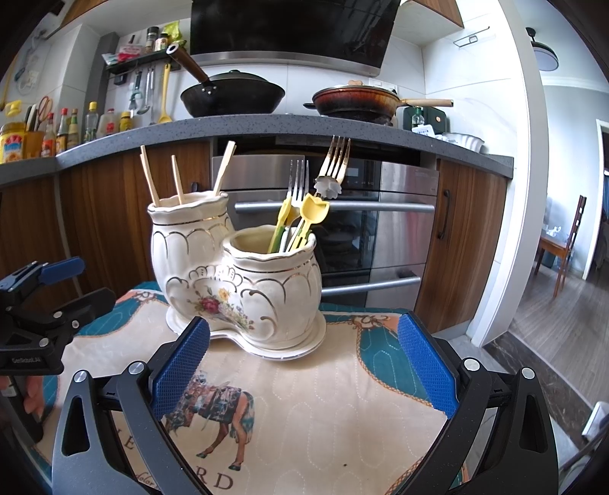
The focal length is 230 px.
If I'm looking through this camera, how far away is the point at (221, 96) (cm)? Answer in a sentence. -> Relative to the camera, the point at (221, 96) sits at a depth of 53.9 cm.
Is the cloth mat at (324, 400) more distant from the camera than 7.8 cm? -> Yes
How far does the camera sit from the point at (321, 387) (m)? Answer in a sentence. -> Relative to the camera, the point at (321, 387) sits at a depth of 0.185 m.
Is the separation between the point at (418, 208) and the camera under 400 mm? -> No
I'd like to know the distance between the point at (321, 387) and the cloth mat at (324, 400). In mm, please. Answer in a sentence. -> From the point at (321, 387) to the cloth mat at (324, 400) it is 15 mm.
